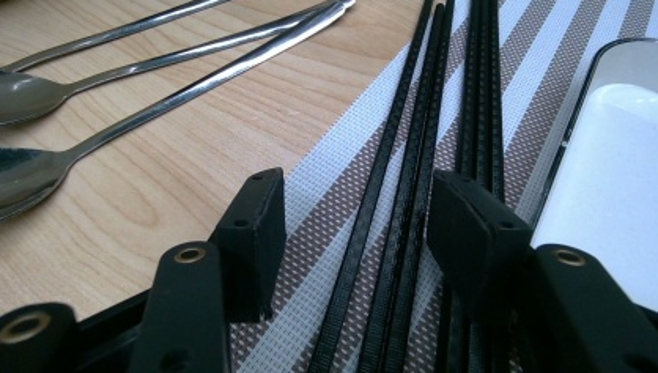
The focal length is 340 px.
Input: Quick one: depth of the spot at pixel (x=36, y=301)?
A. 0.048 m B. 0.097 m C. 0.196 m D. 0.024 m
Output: B. 0.097 m
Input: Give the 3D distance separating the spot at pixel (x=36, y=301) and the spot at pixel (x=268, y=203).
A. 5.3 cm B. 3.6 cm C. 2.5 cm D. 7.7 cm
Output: D. 7.7 cm
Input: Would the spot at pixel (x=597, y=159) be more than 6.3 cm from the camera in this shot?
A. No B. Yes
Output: B. Yes
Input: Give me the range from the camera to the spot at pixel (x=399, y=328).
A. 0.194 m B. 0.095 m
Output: B. 0.095 m
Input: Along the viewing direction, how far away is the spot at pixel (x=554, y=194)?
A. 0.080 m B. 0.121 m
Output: B. 0.121 m
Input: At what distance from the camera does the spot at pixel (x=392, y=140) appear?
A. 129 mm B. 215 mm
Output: A. 129 mm
